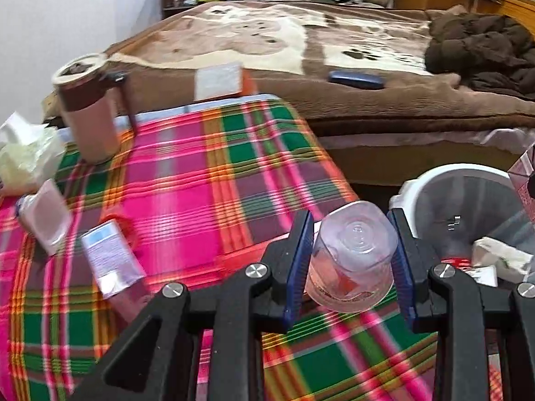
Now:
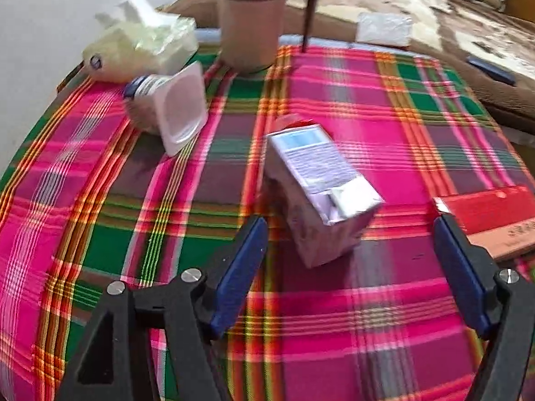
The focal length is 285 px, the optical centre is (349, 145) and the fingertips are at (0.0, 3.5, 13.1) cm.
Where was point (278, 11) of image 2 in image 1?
[105, 108]
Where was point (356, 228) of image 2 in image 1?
[135, 297]
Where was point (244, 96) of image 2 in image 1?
[96, 190]
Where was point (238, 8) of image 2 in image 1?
[75, 117]
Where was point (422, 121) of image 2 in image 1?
[233, 175]
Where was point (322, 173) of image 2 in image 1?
[106, 260]
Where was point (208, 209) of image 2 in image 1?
[77, 291]
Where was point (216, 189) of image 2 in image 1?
[79, 275]
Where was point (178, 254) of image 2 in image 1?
[67, 325]
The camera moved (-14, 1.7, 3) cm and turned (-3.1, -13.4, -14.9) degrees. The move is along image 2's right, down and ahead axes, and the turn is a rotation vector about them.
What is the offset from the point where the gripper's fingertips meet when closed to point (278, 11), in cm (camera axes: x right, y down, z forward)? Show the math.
Same point in image 1: (105, 108)
Lens distortion: too large to triangulate
Depth by eye ≈ 28.1 cm
Right of the camera ≈ -7.8 cm
Down from the camera ≈ -14.8 cm
Offset = (right, down, depth) − fingertips = (-7.8, -14.8, 28.1) − (0.0, 3.5, 13.1) = (-7.8, -18.3, 15.0) cm
Would the fingertips close on that exact spot? no
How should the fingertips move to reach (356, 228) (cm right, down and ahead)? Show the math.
Same point in image 1: (135, 297)
Lens distortion: too large to triangulate
Depth by eye ≈ 14.8 cm
Right of the camera = (x − centre x) × depth ÷ focal length = (356 − 349) × 14.8 ÷ 285 = 0.4 cm
Down from the camera = (y − centre y) × depth ÷ focal length = (228 − 145) × 14.8 ÷ 285 = 4.3 cm
Offset = (right, down, depth) − fingertips = (0.4, 4.3, 14.8) − (0.0, 3.5, 13.1) = (0.4, 0.8, 1.7) cm
Would the fingertips close on that exact spot? maybe
